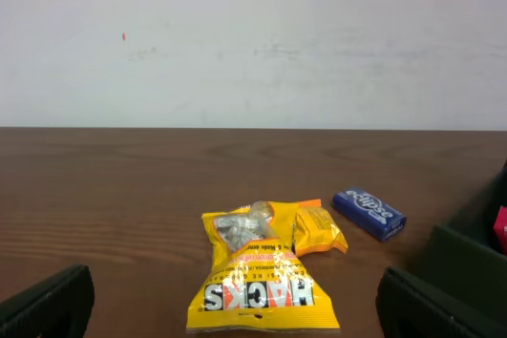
- If the blue wrapper were pushed a little toward the right edge of the frame, would it get farther from the centre?
= yes
- After mirroring the image left-to-right, is the blue wrapper on the right or left side?
= left
